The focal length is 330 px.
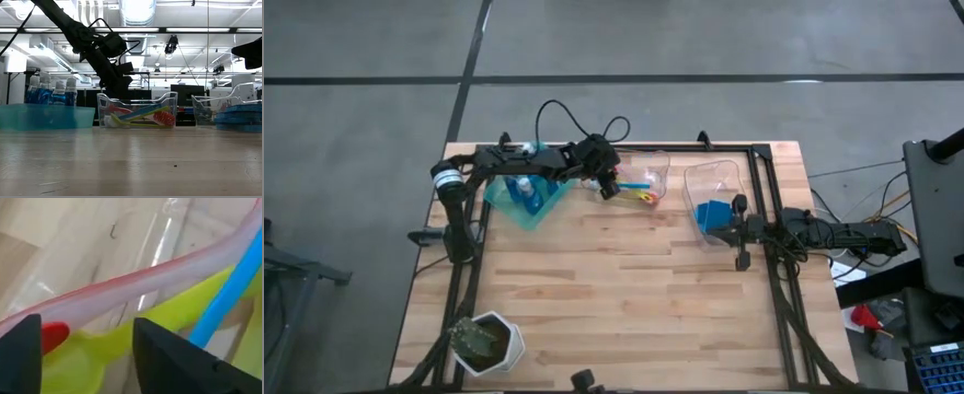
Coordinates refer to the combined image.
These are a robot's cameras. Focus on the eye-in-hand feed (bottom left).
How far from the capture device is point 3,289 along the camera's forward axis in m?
0.22

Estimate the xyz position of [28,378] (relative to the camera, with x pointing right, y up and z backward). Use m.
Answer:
(-0.024, -0.020, -0.077)

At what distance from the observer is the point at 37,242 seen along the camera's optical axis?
23.7 centimetres

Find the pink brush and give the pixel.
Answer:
(141,285)

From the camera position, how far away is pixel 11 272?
22.9 cm

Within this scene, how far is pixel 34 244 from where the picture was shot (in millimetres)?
236

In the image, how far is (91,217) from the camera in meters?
0.24

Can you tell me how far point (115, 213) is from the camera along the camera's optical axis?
0.792ft

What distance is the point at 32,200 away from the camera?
251 millimetres

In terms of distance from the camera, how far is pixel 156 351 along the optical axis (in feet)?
0.29

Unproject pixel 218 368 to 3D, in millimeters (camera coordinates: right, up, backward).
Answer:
(18, -15, -77)
